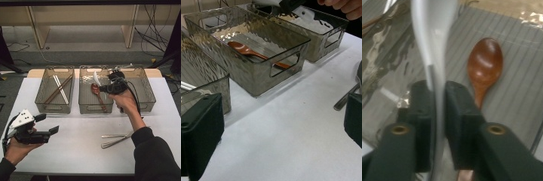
In this picture, how far from the camera is point (487, 6)?
(A) 15.6 cm (B) 30.9 cm
(B) 30.9 cm
When you look at this photo, can you tell me which of the two, the brown spoon at (483, 66) or point (419, 109), is positioned farther away from the camera that took it?
(A) the brown spoon at (483, 66) (B) point (419, 109)
(A) the brown spoon at (483, 66)
Identify the one closer to the camera: point (374, 33) or point (485, 16).
(A) point (485, 16) (B) point (374, 33)
(B) point (374, 33)
What distance separates the brown spoon at (483, 66) from point (419, 109)?
(A) 10.3 cm (B) 5.8 cm (C) 3.3 cm (D) 18.1 cm
(D) 18.1 cm
Point (365, 14) nearer to the lens than point (377, 48)?
(A) Yes (B) No
(B) No
what depth is point (492, 68) at
(A) 9.6 cm (B) 24.3 cm (C) 38.6 cm (D) 15.3 cm
(B) 24.3 cm
